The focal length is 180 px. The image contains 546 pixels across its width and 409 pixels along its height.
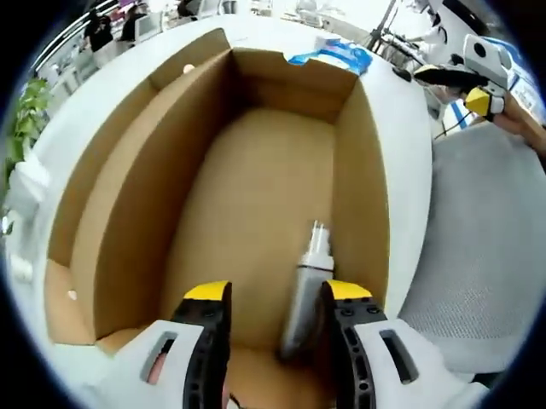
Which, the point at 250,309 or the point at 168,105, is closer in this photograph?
the point at 168,105

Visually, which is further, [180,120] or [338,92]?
[338,92]

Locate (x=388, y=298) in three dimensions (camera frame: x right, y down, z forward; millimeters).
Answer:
(123, 108, 155)

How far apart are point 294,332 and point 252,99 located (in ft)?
0.86

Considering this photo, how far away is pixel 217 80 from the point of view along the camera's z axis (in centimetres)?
15.1

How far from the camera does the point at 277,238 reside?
0.536 ft

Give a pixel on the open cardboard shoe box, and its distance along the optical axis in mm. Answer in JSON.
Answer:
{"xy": [256, 196], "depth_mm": 175}

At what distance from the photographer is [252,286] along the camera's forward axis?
0.14 meters

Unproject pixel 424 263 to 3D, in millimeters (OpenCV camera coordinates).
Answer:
(202, 84, 180)

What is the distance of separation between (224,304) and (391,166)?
0.26 meters

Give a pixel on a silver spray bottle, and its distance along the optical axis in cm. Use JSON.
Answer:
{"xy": [309, 285], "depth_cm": 12.8}

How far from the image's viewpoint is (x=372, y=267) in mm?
92

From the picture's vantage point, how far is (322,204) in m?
0.18

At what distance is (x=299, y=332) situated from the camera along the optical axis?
112mm

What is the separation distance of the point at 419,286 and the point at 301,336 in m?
0.17

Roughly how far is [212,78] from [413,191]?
0.30m

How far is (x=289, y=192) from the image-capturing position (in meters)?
0.18

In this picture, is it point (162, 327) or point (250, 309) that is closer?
point (162, 327)

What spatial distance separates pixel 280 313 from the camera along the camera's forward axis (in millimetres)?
138

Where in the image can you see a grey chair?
(486, 256)
